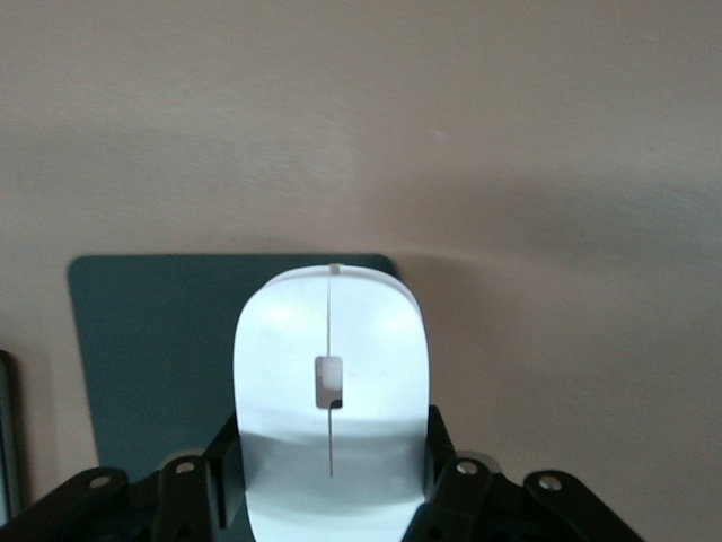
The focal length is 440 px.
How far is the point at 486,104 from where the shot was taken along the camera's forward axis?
175 mm

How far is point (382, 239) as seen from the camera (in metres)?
0.191

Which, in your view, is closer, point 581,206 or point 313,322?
point 313,322

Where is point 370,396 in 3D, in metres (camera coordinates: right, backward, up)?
(0.002, -0.126, -0.035)

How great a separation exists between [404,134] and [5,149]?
0.615 feet

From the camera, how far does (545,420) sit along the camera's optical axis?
198 mm

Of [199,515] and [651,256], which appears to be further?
[651,256]

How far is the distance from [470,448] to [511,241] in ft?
0.326

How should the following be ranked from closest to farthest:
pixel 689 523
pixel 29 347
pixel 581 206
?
pixel 581 206 < pixel 689 523 < pixel 29 347

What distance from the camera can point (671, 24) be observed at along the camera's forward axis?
16.2 centimetres

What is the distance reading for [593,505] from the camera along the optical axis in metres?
0.099

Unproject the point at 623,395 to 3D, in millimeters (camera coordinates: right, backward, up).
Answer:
(114, -192, -53)

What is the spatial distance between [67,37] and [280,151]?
10.7 cm

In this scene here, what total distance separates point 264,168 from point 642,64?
15.6 centimetres

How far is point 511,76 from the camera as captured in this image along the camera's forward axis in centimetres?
17.2

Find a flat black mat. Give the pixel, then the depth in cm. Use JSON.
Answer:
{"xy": [158, 351], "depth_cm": 21.6}

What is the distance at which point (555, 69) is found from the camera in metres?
0.169

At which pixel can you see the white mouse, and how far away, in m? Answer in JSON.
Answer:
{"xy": [331, 361], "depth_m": 0.125}

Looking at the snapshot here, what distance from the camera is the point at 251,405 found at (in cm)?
12.8
